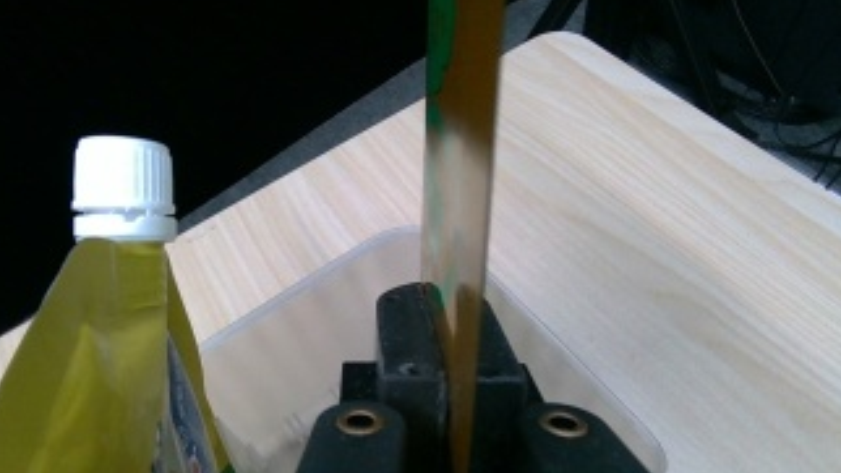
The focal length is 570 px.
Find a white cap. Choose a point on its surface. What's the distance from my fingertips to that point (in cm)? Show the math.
Where the fingertips would meet: at (415, 321), depth ≈ 11.2 cm
White cap: at (124, 202), depth ≈ 9.4 cm
Ahead = object depth − fingertip depth = 9.4 − 11.2 = -1.8 cm
Right of the fingertips ≈ -5.0 cm
Down from the fingertips ≈ -2.1 cm
Distance = √(ahead² + right² + down²) = √((-1.8)² + (-5.0)² + (-2.1)²) = 5.7 cm
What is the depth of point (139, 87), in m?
0.809
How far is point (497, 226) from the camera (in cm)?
33.2
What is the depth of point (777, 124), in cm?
116.2
